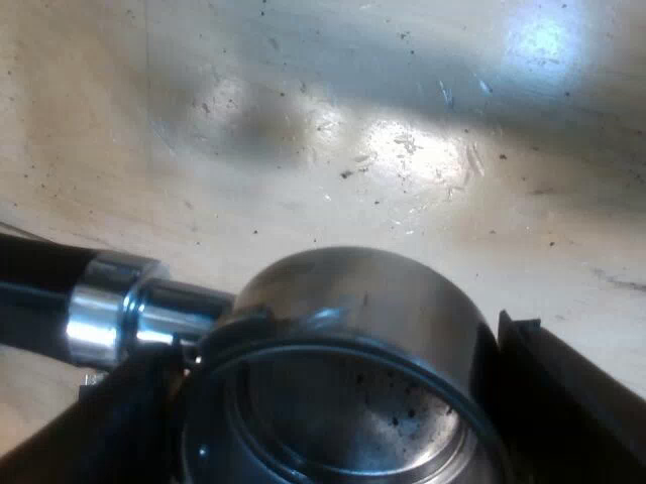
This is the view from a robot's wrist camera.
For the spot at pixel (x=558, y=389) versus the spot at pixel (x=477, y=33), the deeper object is the spot at pixel (x=477, y=33).
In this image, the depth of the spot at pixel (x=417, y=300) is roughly 10.3 cm.
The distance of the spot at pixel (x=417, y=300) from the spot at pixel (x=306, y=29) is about 15.8 cm.
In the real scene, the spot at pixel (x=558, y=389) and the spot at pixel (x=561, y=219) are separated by 14.0 cm, point to point.
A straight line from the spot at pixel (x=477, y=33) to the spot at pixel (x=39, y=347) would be 16.2 cm long.
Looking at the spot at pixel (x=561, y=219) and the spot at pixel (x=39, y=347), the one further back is the spot at pixel (x=561, y=219).
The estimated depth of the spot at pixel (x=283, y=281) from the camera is 10.6 cm.
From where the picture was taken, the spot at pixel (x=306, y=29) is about 23.0 cm away.
